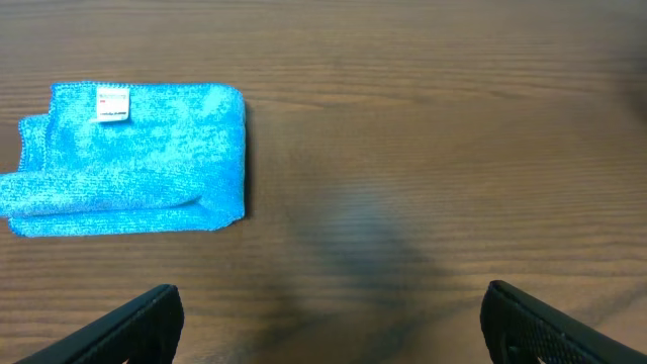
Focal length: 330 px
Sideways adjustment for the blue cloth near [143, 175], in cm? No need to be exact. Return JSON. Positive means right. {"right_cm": -12}
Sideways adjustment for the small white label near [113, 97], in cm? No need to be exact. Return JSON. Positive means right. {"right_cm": -16}
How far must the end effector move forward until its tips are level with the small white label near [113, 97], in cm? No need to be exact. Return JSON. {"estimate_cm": 18}
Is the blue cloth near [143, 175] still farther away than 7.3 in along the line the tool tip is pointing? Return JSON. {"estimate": false}
